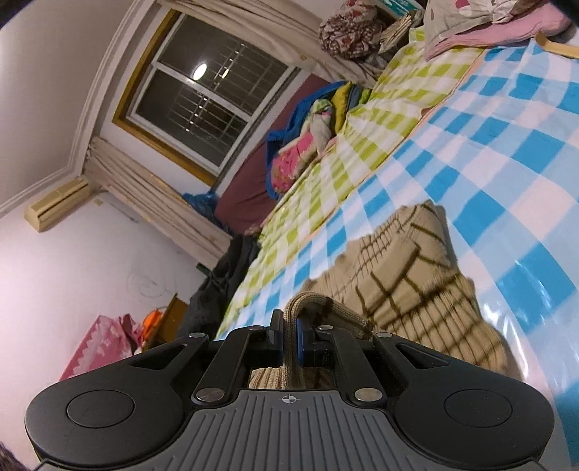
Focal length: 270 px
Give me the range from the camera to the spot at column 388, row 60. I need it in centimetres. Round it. 137
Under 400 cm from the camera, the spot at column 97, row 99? yes
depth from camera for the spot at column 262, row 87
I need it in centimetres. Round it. 211
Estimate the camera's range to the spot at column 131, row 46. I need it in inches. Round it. 64
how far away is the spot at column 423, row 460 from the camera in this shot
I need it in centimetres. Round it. 4
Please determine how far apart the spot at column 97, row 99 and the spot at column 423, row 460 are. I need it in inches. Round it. 120
